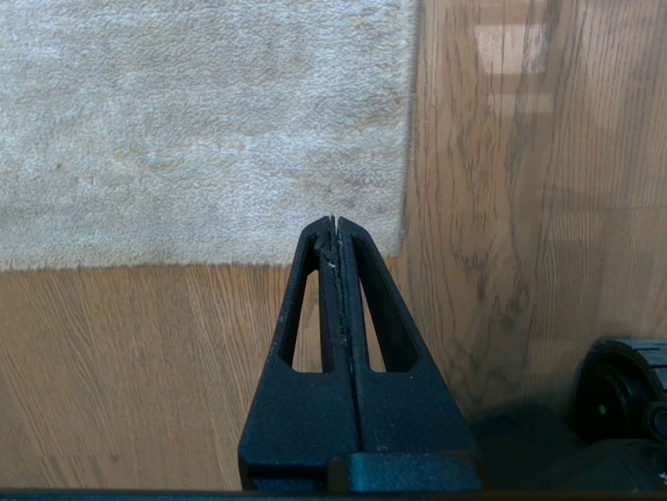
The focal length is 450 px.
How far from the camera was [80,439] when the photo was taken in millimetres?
575

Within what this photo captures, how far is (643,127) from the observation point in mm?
447

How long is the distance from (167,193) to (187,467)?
0.391 metres

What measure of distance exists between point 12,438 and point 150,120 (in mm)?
490

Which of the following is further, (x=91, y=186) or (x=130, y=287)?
(x=130, y=287)

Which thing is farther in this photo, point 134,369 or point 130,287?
point 134,369

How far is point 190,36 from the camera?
38.7 cm

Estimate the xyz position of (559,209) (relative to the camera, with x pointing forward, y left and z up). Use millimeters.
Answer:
(476, -226, 41)

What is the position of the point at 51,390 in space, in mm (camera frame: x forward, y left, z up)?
(545, 362, -179)

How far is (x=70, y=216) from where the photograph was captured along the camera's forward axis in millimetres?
447

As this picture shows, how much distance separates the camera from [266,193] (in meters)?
0.439

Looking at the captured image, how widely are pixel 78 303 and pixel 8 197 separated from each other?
137 mm

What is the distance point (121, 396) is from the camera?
0.551m

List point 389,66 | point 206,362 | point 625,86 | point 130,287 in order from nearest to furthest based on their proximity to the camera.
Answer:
point 389,66 → point 625,86 → point 130,287 → point 206,362

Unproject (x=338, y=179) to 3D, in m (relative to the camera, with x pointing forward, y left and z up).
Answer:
(0.432, -0.003, 0.067)

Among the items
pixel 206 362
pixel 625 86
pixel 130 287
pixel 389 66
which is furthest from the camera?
pixel 206 362

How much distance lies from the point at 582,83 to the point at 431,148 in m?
0.142

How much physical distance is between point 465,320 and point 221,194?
30.4cm

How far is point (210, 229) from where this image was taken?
0.453 meters

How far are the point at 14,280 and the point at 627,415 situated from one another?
2.206ft

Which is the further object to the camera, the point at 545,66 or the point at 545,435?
the point at 545,435

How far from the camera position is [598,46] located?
417 mm

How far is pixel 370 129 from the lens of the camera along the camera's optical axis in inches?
16.49
